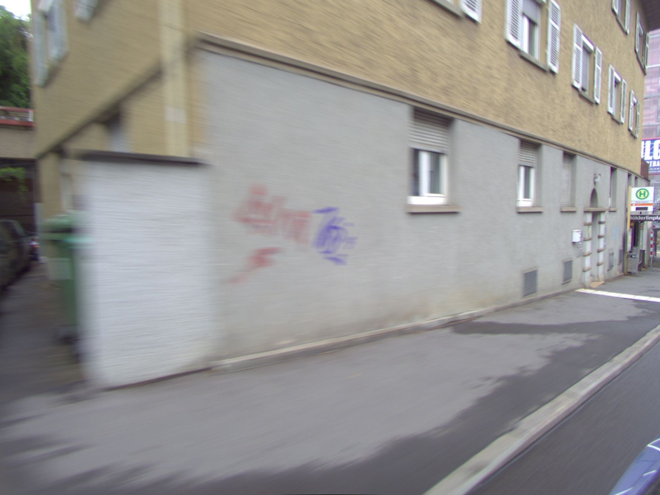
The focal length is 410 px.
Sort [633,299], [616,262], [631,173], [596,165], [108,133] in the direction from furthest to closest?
[631,173] > [616,262] > [596,165] > [633,299] > [108,133]

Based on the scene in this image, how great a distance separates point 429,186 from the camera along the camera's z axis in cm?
705

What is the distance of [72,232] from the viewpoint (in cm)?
348

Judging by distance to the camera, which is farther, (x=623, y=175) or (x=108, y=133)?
(x=623, y=175)

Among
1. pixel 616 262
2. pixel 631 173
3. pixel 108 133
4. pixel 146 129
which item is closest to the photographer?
pixel 146 129

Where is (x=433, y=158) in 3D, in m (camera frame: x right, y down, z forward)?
(1.74, -1.45, 6.90)

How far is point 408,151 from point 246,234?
9.29ft

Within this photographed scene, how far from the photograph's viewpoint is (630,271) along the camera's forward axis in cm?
1658

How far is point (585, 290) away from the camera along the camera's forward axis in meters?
10.9

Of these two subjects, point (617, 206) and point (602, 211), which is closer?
point (602, 211)

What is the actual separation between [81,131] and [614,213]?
16.2 m

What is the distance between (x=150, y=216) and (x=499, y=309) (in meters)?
6.55

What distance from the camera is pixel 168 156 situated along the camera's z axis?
3557 mm

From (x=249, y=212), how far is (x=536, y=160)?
7.75m

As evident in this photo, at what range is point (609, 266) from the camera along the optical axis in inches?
558

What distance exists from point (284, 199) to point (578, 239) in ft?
32.4

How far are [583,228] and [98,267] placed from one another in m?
11.9

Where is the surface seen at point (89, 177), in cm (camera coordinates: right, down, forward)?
(-188, -53, 320)

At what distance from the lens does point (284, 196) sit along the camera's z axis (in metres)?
4.40

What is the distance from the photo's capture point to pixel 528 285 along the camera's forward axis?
29.1 ft

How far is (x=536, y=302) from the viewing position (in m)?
8.91

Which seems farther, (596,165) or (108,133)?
(596,165)

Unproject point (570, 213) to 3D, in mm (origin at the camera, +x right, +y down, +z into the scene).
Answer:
(6310, -868, 10716)
